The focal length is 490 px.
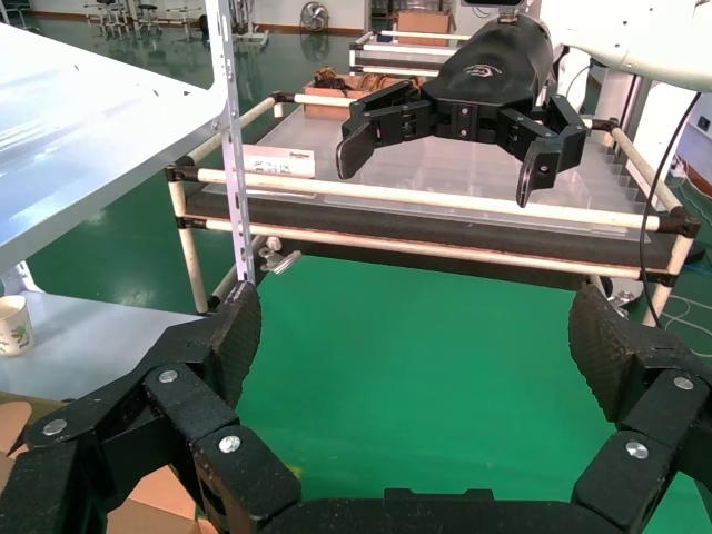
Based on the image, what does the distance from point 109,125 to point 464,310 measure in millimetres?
528

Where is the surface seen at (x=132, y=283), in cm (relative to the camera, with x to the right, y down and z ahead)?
(-96.1, 7.1, 216.8)

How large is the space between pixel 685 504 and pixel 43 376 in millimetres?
854

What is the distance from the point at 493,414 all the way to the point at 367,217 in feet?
1.84

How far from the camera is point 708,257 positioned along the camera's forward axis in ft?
7.62

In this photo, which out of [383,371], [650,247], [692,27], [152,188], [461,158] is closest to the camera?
[692,27]

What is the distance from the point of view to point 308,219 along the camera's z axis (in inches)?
42.08

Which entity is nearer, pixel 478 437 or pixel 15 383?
pixel 478 437

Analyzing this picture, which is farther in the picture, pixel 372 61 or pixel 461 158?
pixel 372 61

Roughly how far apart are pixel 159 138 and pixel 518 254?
0.71m

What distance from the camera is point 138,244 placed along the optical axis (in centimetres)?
242.6

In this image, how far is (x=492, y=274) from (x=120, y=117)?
731 millimetres

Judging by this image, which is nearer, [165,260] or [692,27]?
[692,27]

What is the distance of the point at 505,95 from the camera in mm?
304

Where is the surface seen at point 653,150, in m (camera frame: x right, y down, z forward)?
(0.951, -0.372, 1.474)

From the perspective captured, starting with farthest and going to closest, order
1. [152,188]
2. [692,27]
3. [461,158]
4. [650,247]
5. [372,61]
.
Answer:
[152,188], [372,61], [461,158], [650,247], [692,27]

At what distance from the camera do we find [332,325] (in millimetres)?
713

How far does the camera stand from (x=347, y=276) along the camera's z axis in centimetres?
81.5

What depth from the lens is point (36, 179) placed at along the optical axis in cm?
44.8

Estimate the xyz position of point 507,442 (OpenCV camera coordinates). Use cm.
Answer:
(17.6, 20.3, 54.5)

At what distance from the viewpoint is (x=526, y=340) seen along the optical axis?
2.239 ft

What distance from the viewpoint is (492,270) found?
1010 mm

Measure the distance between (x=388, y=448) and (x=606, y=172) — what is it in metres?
1.01
